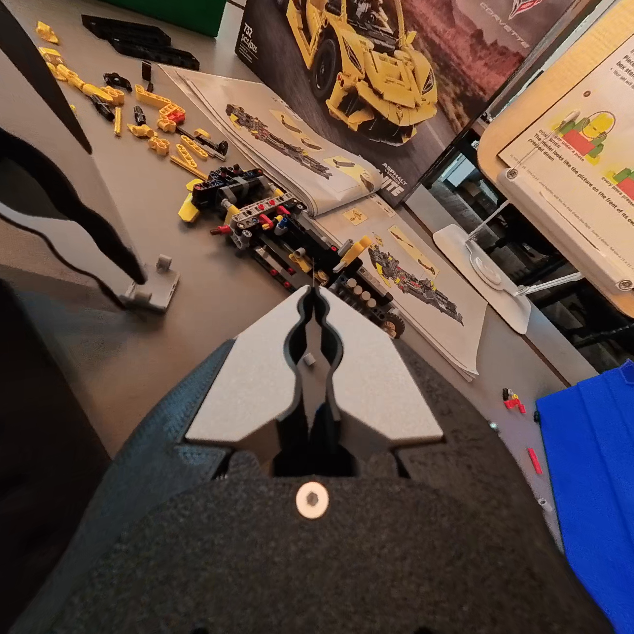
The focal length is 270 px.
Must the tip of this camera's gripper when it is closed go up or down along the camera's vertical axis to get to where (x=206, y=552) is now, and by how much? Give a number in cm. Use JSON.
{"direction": "down", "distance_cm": 5.3}

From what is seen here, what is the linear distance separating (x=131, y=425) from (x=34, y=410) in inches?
1.51

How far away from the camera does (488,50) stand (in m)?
0.310

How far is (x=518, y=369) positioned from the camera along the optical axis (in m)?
0.373

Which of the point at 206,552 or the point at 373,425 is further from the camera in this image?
the point at 373,425

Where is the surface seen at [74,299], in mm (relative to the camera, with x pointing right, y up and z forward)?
(-116, 8, 127)

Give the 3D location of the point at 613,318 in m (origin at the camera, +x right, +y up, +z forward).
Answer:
(1.959, -0.010, 1.760)

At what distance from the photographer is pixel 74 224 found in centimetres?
17.4

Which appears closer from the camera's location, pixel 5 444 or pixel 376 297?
pixel 5 444

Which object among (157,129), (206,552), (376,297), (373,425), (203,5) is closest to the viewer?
(206,552)

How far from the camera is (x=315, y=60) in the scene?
40.0 centimetres

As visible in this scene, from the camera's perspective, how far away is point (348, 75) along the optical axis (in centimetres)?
38.8

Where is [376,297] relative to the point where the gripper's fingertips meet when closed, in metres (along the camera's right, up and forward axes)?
(0.054, 0.002, 0.082)

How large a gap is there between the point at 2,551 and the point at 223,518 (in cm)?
10.5

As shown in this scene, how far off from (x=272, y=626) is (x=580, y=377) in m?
0.636

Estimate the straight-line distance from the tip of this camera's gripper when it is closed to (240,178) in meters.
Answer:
0.159

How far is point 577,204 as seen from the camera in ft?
1.105

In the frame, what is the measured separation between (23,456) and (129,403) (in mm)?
42

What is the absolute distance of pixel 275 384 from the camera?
0.078 meters

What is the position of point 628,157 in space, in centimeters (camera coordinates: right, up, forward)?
(36.9, 18.9, 31.5)

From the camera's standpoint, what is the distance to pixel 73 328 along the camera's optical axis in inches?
5.76

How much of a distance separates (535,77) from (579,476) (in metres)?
1.388

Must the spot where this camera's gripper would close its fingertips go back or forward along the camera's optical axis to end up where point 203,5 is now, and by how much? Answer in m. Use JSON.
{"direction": "forward", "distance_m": 0.248}

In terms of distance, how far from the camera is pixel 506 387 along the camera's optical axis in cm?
33.2

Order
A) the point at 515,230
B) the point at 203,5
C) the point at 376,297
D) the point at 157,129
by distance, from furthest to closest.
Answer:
1. the point at 515,230
2. the point at 203,5
3. the point at 157,129
4. the point at 376,297

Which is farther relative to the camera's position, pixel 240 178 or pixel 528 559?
pixel 240 178

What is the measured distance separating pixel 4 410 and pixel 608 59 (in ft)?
2.007
